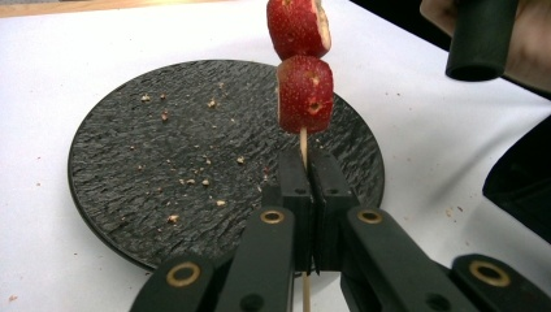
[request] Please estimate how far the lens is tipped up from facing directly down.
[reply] About 44 degrees.
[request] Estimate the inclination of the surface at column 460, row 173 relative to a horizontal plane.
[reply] About 0 degrees.
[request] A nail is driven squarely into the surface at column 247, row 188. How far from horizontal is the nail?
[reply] About 88 degrees.
